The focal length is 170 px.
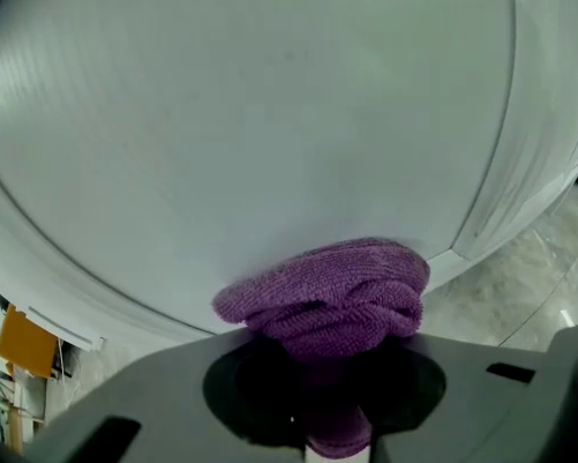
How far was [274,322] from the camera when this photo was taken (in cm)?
7.9

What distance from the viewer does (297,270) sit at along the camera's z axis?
0.258ft

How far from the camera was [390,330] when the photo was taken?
0.066 meters

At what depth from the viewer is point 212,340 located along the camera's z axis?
7.8cm

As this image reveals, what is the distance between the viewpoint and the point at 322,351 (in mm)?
72

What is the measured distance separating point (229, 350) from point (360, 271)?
0.226ft

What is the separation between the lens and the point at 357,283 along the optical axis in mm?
72

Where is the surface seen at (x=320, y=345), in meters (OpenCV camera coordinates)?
(0.013, 0.054, 0.072)

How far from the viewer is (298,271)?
0.078m

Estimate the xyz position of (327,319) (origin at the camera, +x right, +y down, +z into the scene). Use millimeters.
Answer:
(16, 39, 72)

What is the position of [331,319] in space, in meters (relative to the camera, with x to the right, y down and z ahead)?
(0.018, 0.039, 0.071)

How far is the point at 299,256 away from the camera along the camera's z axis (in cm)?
8.2

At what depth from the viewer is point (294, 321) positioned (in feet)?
0.248

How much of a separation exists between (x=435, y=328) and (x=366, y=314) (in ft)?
0.985

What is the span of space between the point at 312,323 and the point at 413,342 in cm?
4.9
